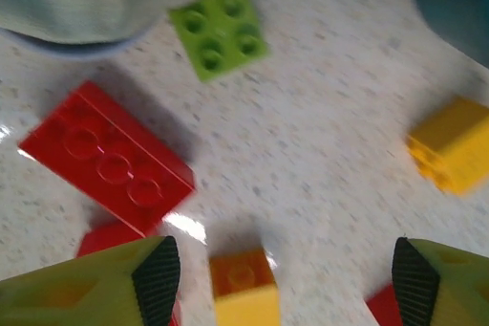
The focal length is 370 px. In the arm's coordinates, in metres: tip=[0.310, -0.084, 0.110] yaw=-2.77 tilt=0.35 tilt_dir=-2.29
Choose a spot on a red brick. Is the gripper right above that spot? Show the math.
Red brick: at (104, 156)
Where the gripper would land: (225, 131)
Gap right in the picture ≈ -0.052 m
Gap up in the picture ≈ 0.002 m
Picture right, in the arm's axes = (cos(yaw), sin(yaw)) = (cos(-2.77), sin(-2.77)) = (-0.932, -0.363)
Picture up, in the arm's axes = (-sin(yaw), cos(yaw)) = (0.363, -0.932)
Move = gap right × picture right + gap up × picture up = -0.052 × (-0.932, -0.363) + 0.002 × (0.363, -0.932) = (0.049, 0.017) m
New position = tip + move = (0.310, -0.084) + (0.049, 0.017) = (0.359, -0.067) m
Length of the move = √(0.049² + 0.017²) = 0.052 m
Lined up (within 0.02 m)? 0.052 ≥ 0.02, so no
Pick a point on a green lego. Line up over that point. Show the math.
Green lego: at (220, 33)
Where the gripper would land: (225, 131)
Gap right in the picture ≈ -0.003 m
Gap up in the picture ≈ 0.048 m
Picture right, in the arm's axes = (cos(yaw), sin(yaw)) = (cos(-2.77), sin(-2.77)) = (-0.932, -0.363)
Picture up, in the arm's axes = (-sin(yaw), cos(yaw)) = (0.363, -0.932)
Move = gap right × picture right + gap up × picture up = -0.003 × (-0.932, -0.363) + 0.048 × (0.363, -0.932) = (0.020, -0.044) m
New position = tip + move = (0.310, -0.084) + (0.020, -0.044) = (0.330, -0.128) m
Length of the move = √(0.020² + (-0.044)²) = 0.048 m
Lined up before the move (within 0.02 m)? 0.048 ≥ 0.02, so no
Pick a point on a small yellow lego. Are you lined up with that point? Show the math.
Small yellow lego: at (245, 296)
Where the gripper would land: (225, 131)
Gap right in the picture ≈ 0.001 m
Gap up in the picture ≈ -0.074 m
Picture right, in the arm's axes = (cos(yaw), sin(yaw)) = (cos(-2.77), sin(-2.77)) = (-0.932, -0.363)
Picture up, in the arm's axes = (-sin(yaw), cos(yaw)) = (0.363, -0.932)
Move = gap right × picture right + gap up × picture up = 0.001 × (-0.932, -0.363) + (-0.074) × (0.363, -0.932) = (-0.028, 0.069) m
New position = tip + move = (0.310, -0.084) + (-0.028, 0.069) = (0.282, -0.015) m
Length of the move = √((-0.028)² + 0.069²) = 0.074 m
Lined up (within 0.02 m)? 0.074 ≥ 0.02, so no
